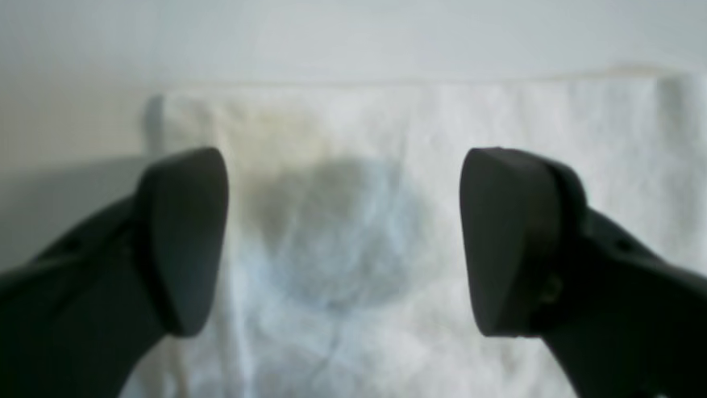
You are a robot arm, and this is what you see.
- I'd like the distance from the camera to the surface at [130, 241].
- Estimated at 7.5 centimeters.
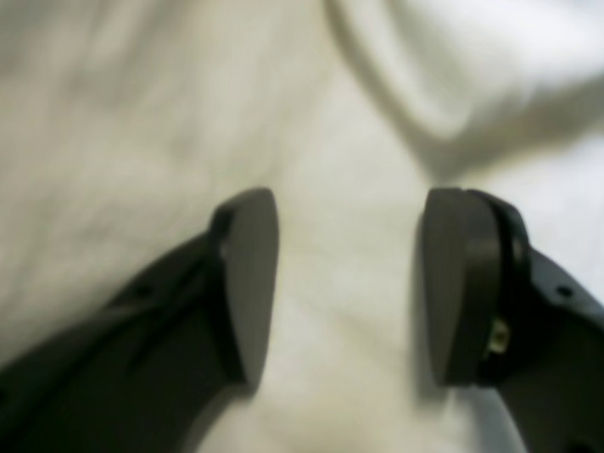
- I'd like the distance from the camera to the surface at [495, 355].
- Estimated at 8.6 centimeters.
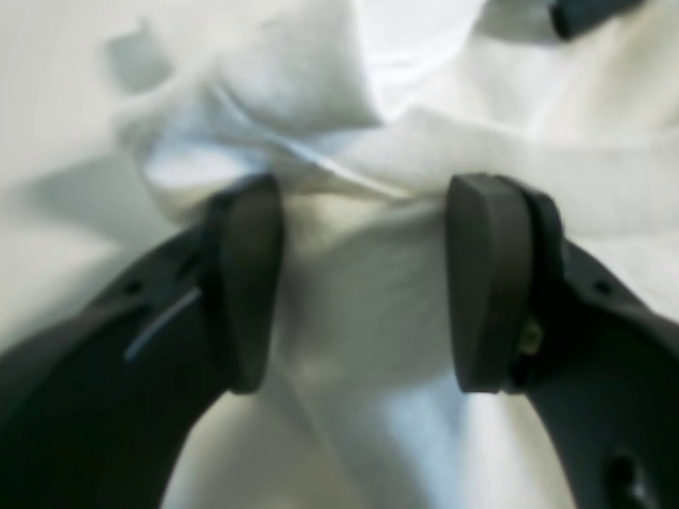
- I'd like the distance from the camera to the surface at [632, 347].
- Estimated at 6.7 centimeters.
